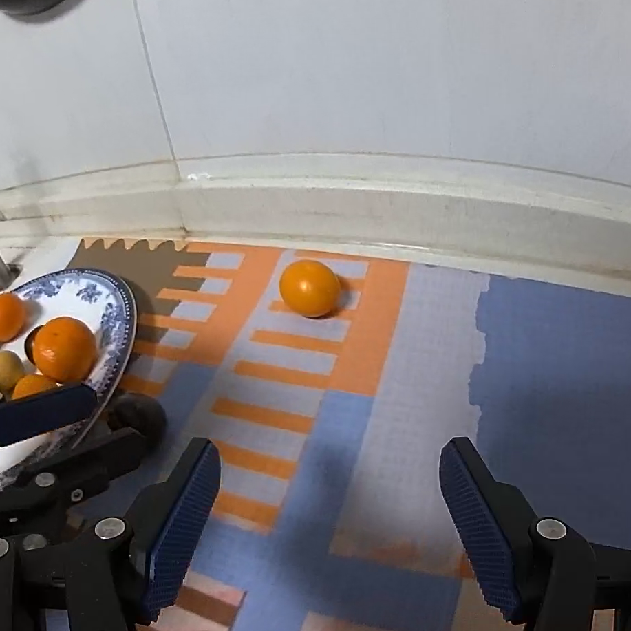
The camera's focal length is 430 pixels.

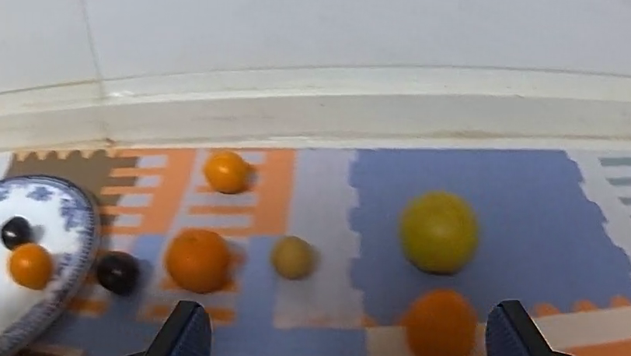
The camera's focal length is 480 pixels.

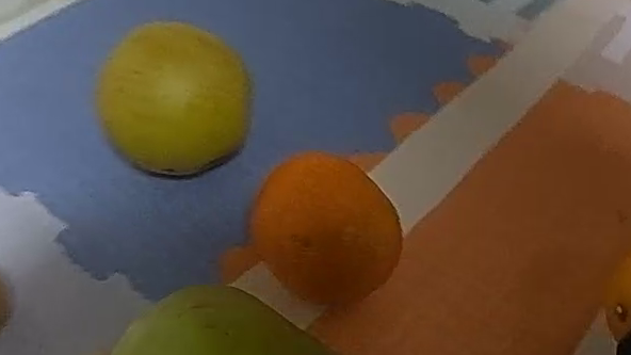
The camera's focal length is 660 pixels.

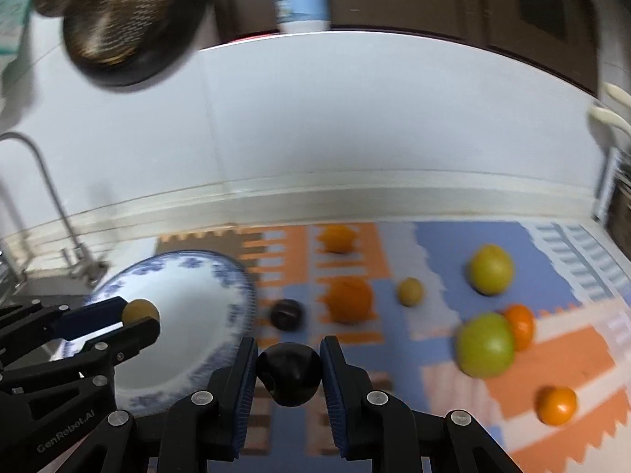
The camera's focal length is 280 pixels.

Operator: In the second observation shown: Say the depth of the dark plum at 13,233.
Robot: 29.0 cm
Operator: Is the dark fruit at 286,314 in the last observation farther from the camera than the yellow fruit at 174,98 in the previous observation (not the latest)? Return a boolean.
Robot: True
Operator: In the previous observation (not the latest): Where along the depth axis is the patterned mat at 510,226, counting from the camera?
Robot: 18.9 cm
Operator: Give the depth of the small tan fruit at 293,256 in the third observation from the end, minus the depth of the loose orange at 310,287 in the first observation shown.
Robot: 5.4 cm
